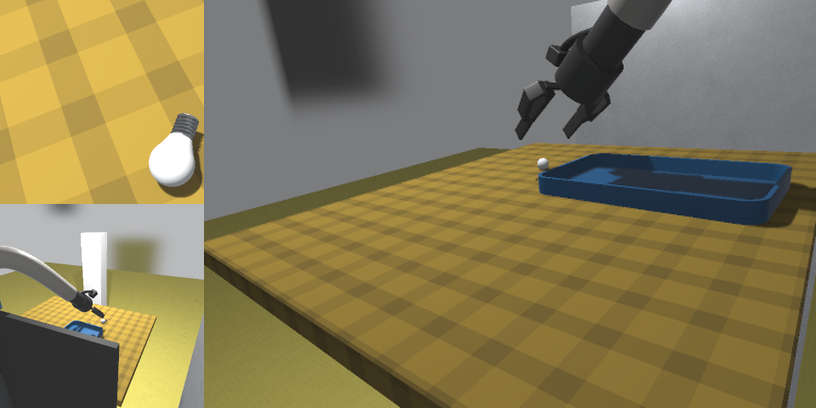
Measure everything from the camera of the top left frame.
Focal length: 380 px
[request] distance from camera to the bulb @ (175,153)?
(A) 26 centimetres
(B) 38 centimetres
(C) 17 centimetres
(D) 12 centimetres
[reply] C
[request] the depth at the surface at (165,77)?
(A) 22 centimetres
(B) 13 centimetres
[reply] A
[request] depth from camera for the surface at (78,65)
(A) 23 centimetres
(B) 5 centimetres
(C) 9 centimetres
(D) 14 centimetres
[reply] A
[request] closer to camera: the surface at (54,18) or the surface at (94,201)?
(A) the surface at (54,18)
(B) the surface at (94,201)
[reply] B
[request] What's the distance to the surface at (33,48) from the camera position?
(A) 25 centimetres
(B) 13 centimetres
[reply] A
[request] What's the length of the vector from the bulb @ (175,153) to the surface at (87,126)?
(A) 6 centimetres
(B) 9 centimetres
(C) 4 centimetres
(D) 3 centimetres
[reply] A
[request] What distance separates the surface at (157,92) from the camera?
(A) 22 centimetres
(B) 14 centimetres
[reply] A
[request] From where this photo was taken, how far away is the surface at (87,126)?
(A) 21 centimetres
(B) 42 centimetres
[reply] A
